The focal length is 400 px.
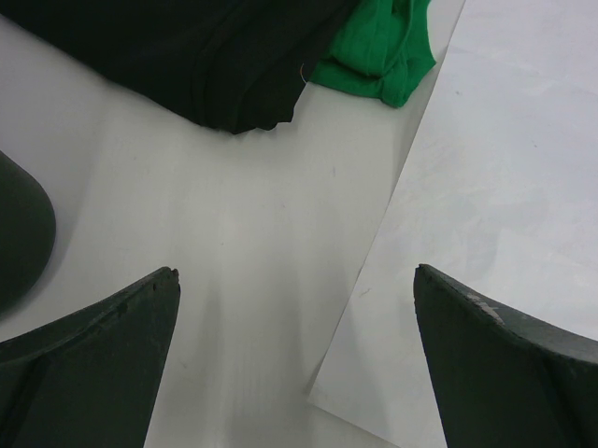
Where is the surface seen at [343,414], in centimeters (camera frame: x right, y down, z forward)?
(1.9, 8.3, 17.3)

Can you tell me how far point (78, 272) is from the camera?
0.198m

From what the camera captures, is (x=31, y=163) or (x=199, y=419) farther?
(x=31, y=163)

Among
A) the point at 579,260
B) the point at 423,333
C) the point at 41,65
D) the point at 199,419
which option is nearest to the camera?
the point at 423,333

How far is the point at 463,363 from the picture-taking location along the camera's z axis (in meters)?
0.103

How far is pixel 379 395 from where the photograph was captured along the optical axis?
0.582 ft

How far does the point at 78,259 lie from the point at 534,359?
0.200 m

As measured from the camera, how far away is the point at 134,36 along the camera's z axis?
237 mm

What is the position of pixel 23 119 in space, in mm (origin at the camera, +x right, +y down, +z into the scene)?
(-165, -63, 240)

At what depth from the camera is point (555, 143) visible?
24.7 centimetres

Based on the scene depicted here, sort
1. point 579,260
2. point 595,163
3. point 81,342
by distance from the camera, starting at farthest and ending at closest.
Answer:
point 595,163
point 579,260
point 81,342

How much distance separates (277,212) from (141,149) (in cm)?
8.9

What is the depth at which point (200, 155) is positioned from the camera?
23.4 cm

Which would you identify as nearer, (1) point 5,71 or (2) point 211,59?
(2) point 211,59

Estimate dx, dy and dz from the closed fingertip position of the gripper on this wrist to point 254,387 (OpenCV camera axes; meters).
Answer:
(-0.018, 0.053, 0.028)

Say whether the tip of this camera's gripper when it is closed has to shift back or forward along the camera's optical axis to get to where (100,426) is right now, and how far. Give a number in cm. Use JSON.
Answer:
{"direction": "back", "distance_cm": 6.0}

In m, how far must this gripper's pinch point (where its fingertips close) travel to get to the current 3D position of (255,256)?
0.061

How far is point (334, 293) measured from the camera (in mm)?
198

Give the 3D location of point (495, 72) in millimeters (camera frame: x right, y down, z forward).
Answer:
(135, -104, 275)

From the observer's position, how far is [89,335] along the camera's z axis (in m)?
0.085

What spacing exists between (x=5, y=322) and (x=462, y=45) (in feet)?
1.060

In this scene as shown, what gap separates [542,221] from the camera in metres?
0.220

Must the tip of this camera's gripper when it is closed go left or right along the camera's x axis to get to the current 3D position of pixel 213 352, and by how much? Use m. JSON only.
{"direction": "left", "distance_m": 0.038}

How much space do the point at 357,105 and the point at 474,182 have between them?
0.280ft

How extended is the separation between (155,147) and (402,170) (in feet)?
0.471

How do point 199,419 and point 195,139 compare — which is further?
point 195,139

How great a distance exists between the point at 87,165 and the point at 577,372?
0.783ft
